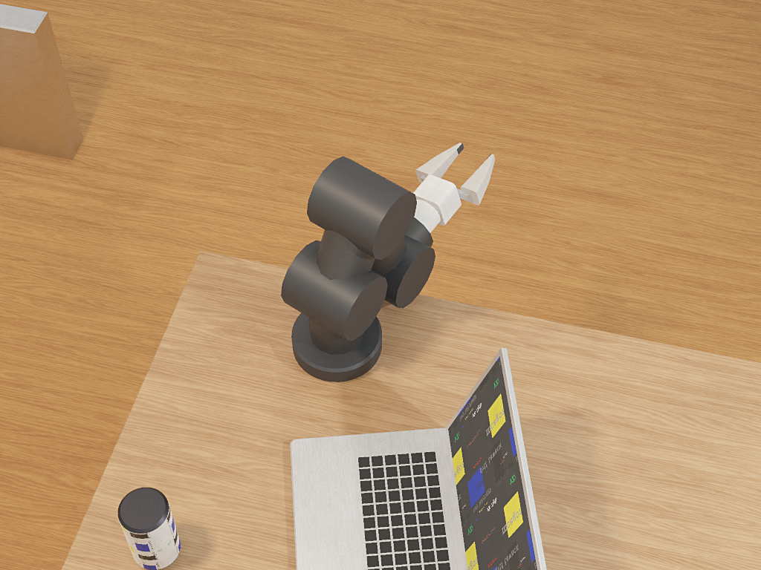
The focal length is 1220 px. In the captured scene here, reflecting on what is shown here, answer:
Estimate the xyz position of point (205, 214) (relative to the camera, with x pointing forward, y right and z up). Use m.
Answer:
(2.828, -0.407, 0.163)

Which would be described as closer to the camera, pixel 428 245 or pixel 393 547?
pixel 393 547

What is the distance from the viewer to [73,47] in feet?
10.410

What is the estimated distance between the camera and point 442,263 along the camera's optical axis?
8.989 ft

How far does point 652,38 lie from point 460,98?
55.7cm

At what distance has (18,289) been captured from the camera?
269.9 centimetres

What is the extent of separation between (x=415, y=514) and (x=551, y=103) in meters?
1.610

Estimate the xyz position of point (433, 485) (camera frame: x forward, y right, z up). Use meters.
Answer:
(1.713, 0.075, -0.283)

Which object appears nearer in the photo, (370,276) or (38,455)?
(370,276)

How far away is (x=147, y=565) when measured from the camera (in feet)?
5.370

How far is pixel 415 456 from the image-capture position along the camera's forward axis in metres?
1.740

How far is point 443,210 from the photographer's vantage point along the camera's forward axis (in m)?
1.897

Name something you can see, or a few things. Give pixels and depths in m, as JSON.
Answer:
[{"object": "can", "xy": [149, 528], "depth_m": 1.556}]

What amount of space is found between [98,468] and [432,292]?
80.9 centimetres

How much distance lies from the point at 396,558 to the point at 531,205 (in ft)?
4.467

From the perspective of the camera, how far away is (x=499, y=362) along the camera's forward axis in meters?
1.616

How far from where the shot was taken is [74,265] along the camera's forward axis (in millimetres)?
2739
